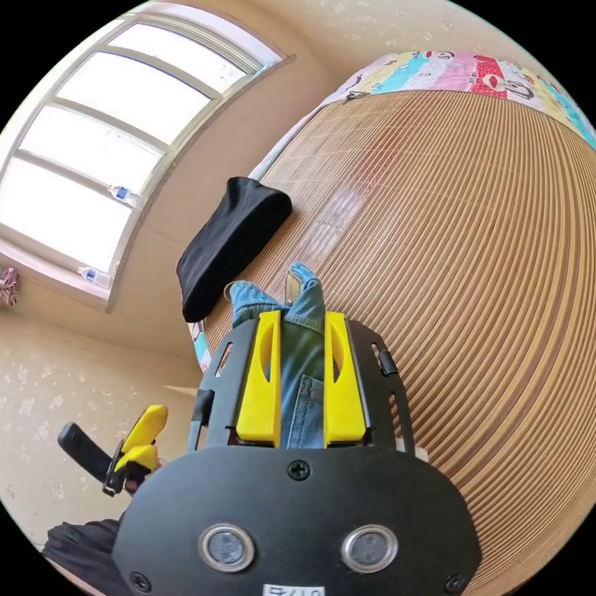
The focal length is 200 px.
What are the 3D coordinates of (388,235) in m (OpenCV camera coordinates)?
(0.069, -0.049, 0.140)

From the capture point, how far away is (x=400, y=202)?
141 mm

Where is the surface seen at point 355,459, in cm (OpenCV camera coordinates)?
(1.6, 4.4, 4.1)

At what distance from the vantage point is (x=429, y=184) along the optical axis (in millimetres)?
128

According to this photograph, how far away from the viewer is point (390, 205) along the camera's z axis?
5.74 inches

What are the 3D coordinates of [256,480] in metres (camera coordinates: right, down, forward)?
(-0.011, 0.047, 0.037)

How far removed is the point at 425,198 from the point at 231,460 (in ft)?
0.634

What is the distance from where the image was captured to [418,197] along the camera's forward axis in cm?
13.1

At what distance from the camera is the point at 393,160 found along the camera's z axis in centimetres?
16.5

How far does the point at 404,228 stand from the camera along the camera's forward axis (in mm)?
130

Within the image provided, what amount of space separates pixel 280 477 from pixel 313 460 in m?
0.010

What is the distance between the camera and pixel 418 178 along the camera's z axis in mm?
136

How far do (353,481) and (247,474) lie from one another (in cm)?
2.9

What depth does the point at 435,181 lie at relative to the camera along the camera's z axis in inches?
4.90

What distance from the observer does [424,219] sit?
0.408 feet
